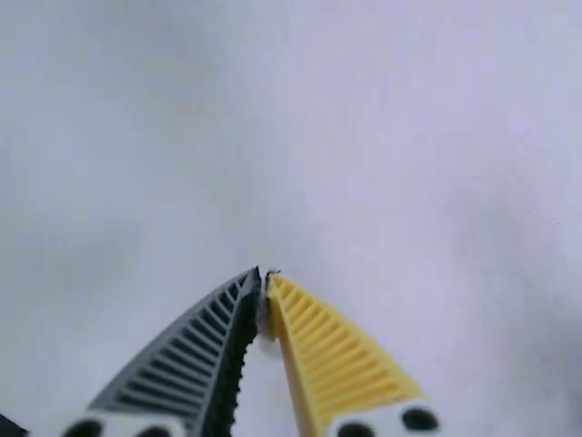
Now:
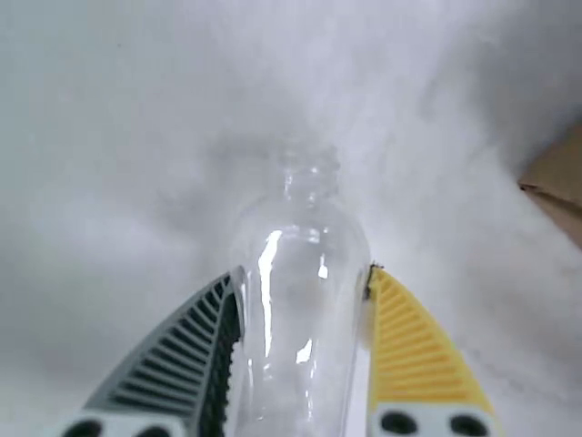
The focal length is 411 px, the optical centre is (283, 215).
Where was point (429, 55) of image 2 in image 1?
out of view
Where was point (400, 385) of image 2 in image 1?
moved
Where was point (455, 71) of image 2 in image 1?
out of view
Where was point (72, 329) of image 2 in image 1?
out of view
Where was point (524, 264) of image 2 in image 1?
out of view
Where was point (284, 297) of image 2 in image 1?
out of view
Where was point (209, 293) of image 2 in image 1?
on the gripper
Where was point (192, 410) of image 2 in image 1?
on the gripper
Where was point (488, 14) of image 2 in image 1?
out of view
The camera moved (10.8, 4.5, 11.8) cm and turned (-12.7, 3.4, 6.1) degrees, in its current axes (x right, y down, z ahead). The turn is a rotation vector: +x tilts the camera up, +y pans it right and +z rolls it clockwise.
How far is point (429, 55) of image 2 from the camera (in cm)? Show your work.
Match in image 1: out of view, so can't triangulate
Depth by eye ~ 10.5 cm
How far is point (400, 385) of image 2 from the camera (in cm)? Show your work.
Match in image 1: it moved, so can't triangulate
Depth by eye ~ 8.6 cm
